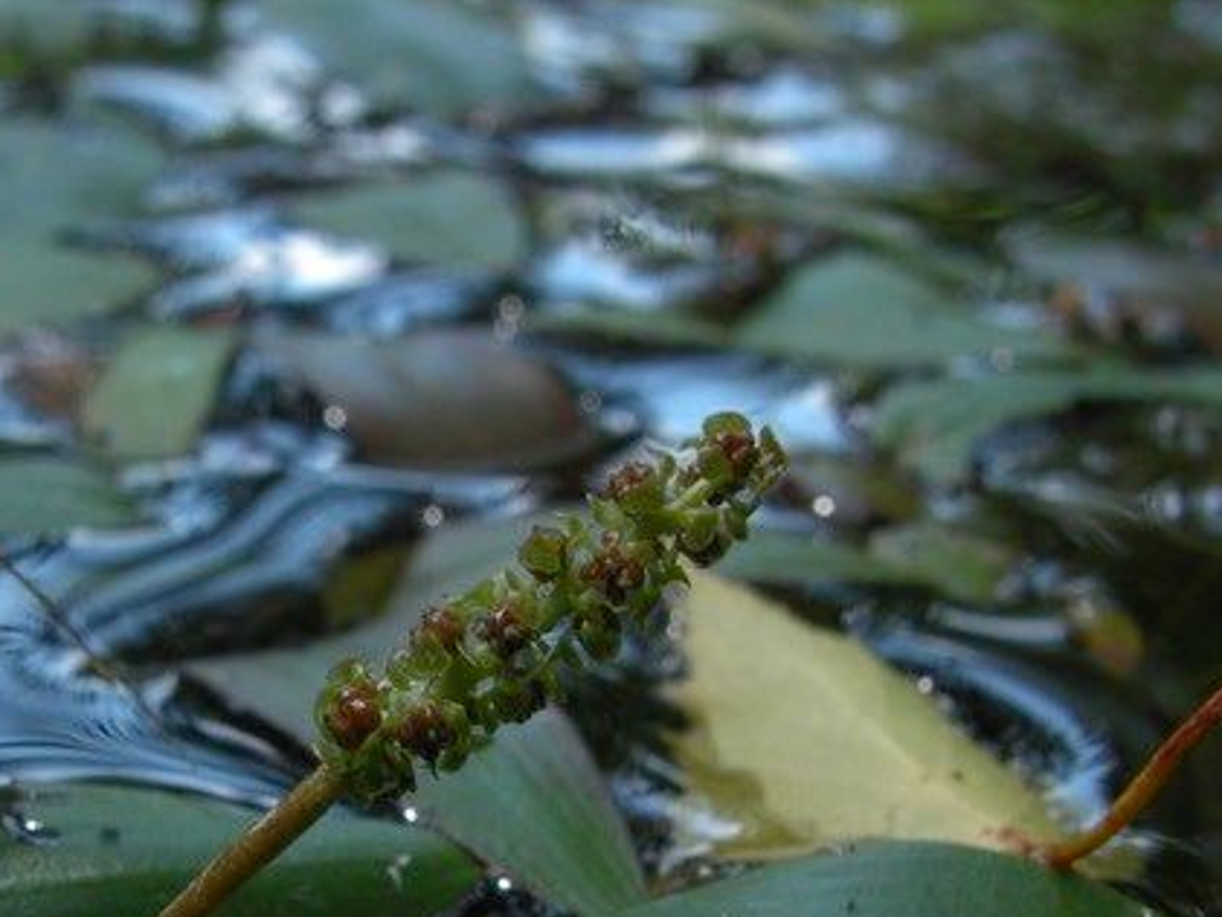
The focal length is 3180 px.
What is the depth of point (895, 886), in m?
0.215
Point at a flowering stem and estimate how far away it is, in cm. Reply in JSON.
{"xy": [465, 674], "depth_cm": 18.9}
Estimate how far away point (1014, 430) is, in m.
0.342
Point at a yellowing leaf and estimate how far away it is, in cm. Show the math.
Location: (825, 741)
Edge pixels: (686, 660), (1046, 837)
Apparent size = √((1046 - 686)² + (837 - 660)²) = 401 px
True size ≈ 3.3 cm
Distance = focal length × true size / apparent size = 3180 × 3.3 / 401 = 26.2 cm
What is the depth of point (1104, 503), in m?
0.326
